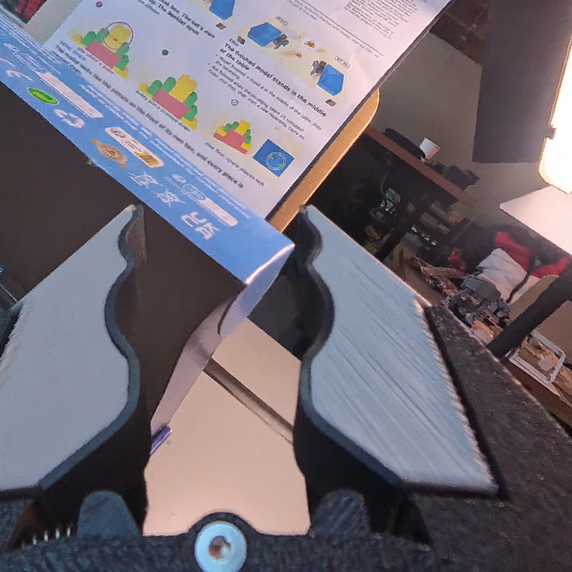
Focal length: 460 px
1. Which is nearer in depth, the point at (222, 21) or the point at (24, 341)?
the point at (24, 341)
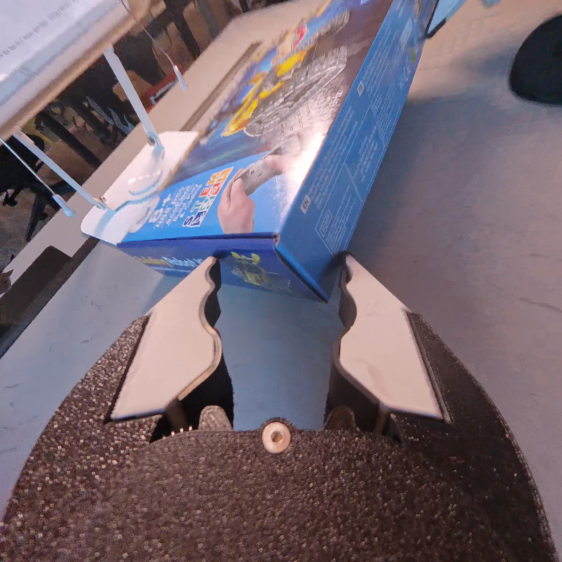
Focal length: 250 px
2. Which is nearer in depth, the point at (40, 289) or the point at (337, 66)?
the point at (337, 66)
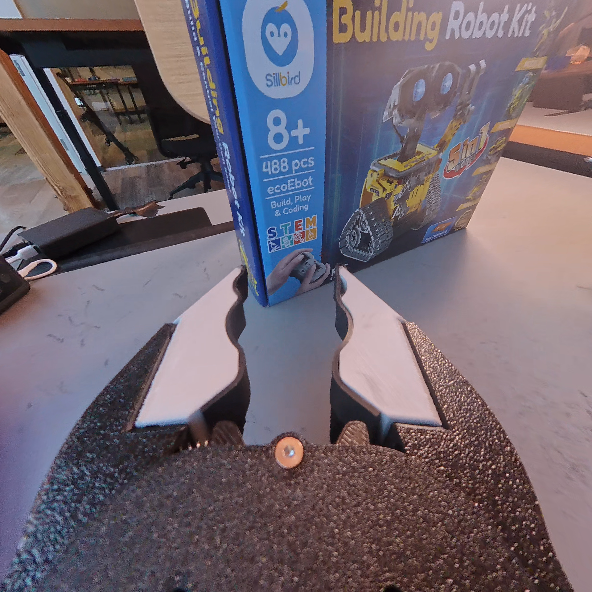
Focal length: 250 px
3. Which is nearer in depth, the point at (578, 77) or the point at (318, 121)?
the point at (318, 121)
